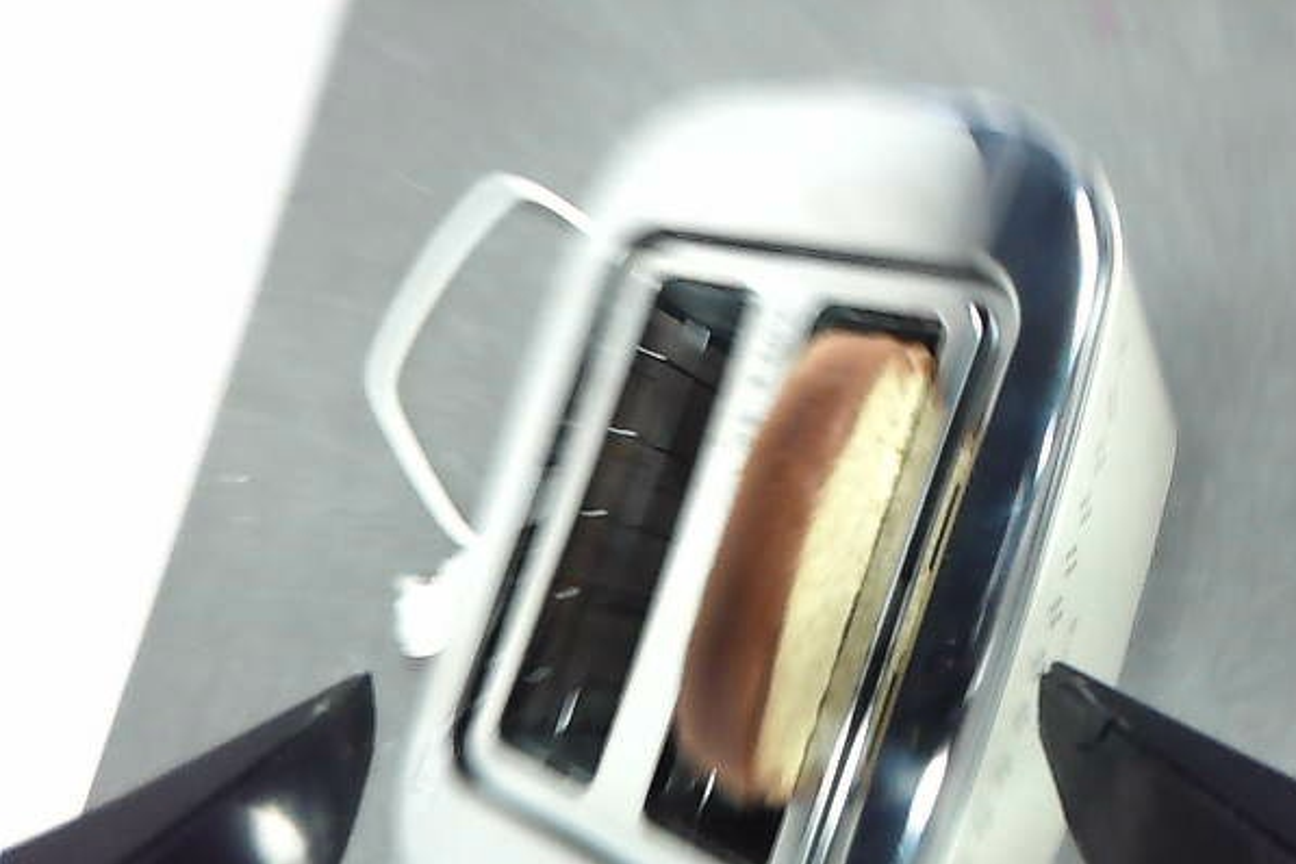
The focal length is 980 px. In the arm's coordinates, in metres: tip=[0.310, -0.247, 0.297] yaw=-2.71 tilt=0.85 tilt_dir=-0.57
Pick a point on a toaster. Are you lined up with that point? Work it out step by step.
Toaster: pixel (869, 196)
Going straight down, the gripper lands at: (956, 752)
Error right in the picture ≈ -0.006 m
Error up in the picture ≈ 0.137 m
Picture right, in the arm's axes = (cos(yaw), sin(yaw)) = (cos(-2.71), sin(-2.71)) = (-0.908, -0.418)
Picture up, in the arm's axes = (-sin(yaw), cos(yaw)) = (0.418, -0.908)
Move = error right × picture right + error up × picture up = -0.006 × (-0.908, -0.418) + 0.137 × (0.418, -0.908) = (0.063, -0.122) m
New position = tip + move = (0.310, -0.247) + (0.063, -0.122) = (0.373, -0.369) m
Distance to move = √(0.063² + (-0.122)²) = 0.137 m
Lined up (within 0.02 m)? 0.137 ≥ 0.02, so no
